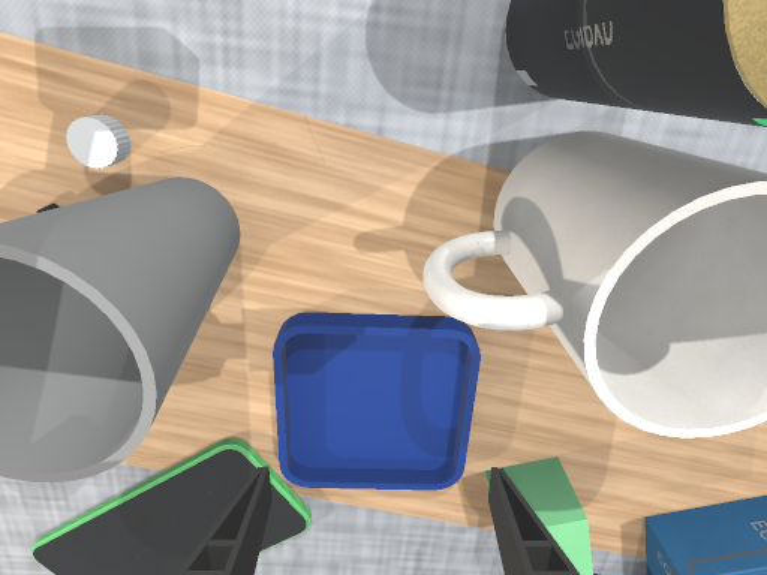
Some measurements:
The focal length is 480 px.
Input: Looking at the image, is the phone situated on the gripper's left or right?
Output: left
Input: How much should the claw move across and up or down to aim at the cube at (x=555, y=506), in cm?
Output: right by 8.8 centimetres; down by 9.5 centimetres
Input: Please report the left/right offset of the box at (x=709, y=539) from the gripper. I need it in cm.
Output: right by 18.4 centimetres
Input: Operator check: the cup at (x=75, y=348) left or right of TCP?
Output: left
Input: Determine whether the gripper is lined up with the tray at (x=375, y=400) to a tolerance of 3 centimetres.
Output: no
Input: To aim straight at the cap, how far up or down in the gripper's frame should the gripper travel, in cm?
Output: up by 8.2 centimetres
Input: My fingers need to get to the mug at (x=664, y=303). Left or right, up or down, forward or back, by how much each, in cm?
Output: right by 11.0 centimetres; up by 2.4 centimetres; forward by 6.9 centimetres
